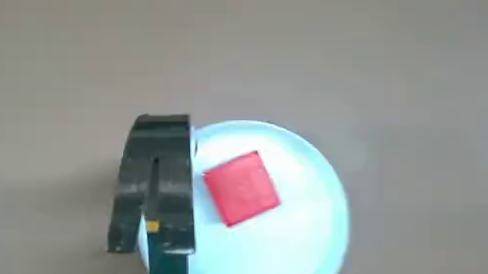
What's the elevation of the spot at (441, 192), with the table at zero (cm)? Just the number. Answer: 0.0
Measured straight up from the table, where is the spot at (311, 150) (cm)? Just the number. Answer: 1.7
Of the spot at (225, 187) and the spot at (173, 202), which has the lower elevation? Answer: spot at (225, 187)
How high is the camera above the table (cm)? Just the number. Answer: 34.8
